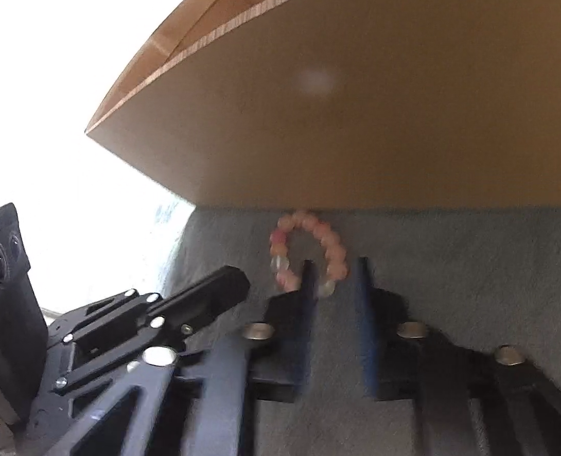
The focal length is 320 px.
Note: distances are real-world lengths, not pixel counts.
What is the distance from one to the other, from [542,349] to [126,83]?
27.4 centimetres

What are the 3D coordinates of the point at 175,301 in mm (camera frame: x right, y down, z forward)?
(-50, 35, 142)

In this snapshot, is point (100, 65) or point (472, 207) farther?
point (100, 65)

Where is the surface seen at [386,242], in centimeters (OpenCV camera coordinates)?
(4.7, 0.7, 13.5)

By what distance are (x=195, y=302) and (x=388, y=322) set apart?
0.290ft

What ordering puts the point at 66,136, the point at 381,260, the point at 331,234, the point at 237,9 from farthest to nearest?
the point at 66,136 → the point at 237,9 → the point at 331,234 → the point at 381,260

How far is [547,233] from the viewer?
0.088 meters

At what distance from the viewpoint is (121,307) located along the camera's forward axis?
0.518 ft

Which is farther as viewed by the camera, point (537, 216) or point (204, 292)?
point (204, 292)

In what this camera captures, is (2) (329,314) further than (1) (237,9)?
No

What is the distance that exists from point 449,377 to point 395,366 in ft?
0.048

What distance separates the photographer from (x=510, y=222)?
0.100 meters

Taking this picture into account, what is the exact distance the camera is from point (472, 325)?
9.8 cm

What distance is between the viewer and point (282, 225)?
7.11 inches

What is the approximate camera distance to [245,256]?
7.50 inches

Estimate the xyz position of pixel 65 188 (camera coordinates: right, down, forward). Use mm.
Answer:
(-495, -71, 595)

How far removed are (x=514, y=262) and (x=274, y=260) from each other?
0.393ft

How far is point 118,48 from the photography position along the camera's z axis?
65.6cm

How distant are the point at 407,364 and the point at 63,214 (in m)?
0.736

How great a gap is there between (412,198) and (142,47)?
219 millimetres

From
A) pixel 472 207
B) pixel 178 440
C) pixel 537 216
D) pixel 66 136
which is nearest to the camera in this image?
pixel 178 440

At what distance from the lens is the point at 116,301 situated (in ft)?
0.552

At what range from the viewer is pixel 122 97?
19.1cm
